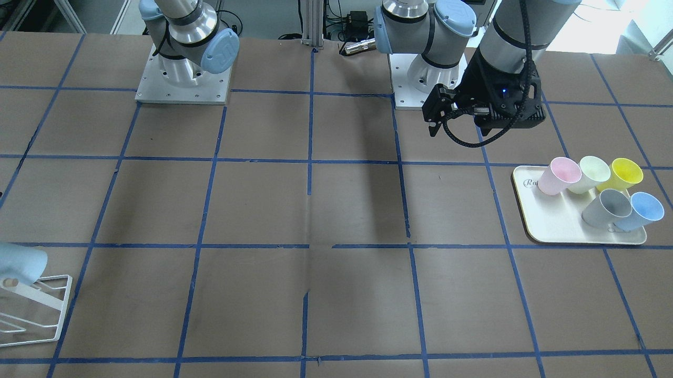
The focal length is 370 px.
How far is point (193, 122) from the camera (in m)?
1.018
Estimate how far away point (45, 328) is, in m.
0.737
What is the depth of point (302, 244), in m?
0.857
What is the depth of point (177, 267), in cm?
81.2
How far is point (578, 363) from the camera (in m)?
0.753
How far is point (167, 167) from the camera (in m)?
0.944
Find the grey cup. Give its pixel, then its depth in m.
(611, 206), 0.886 m
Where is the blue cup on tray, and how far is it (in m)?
(646, 209), 0.883 m
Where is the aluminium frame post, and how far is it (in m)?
(313, 10), 1.090 m
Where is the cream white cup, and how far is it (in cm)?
(594, 170), 93.5 cm
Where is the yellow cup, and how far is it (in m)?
(624, 174), 0.934 m
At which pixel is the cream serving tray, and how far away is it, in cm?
(556, 219), 91.5 cm
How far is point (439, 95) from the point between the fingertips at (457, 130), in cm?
11.9
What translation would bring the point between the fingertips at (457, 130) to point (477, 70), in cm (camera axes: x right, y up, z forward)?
-2.1, 5.6, -14.7
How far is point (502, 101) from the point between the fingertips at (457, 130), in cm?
17.9
